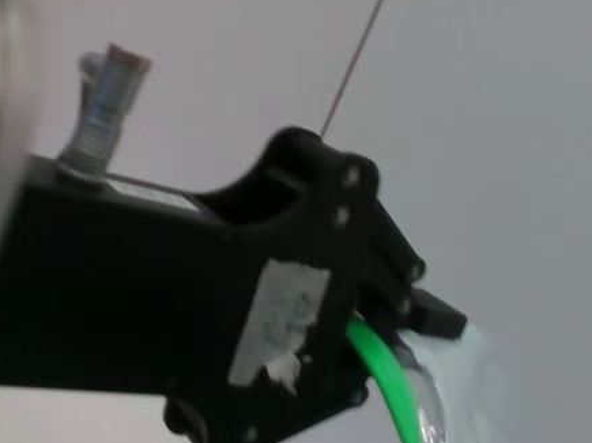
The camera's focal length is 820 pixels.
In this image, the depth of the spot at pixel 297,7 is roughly 58.4 cm.
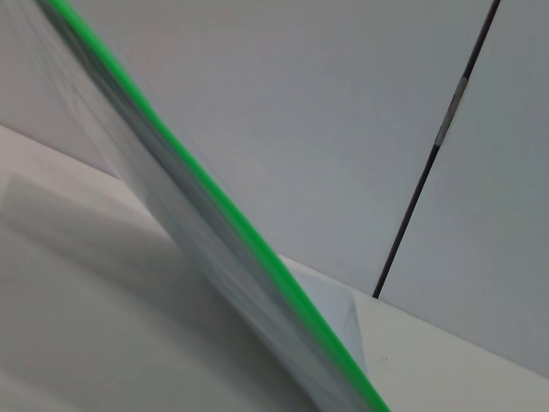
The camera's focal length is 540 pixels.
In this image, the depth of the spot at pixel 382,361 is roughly 32.3 cm.
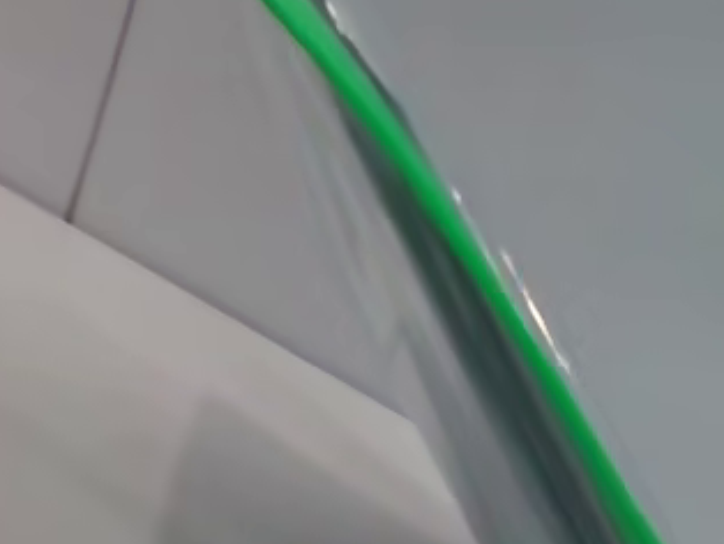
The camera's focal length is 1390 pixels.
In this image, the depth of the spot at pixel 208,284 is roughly 55.7 cm.
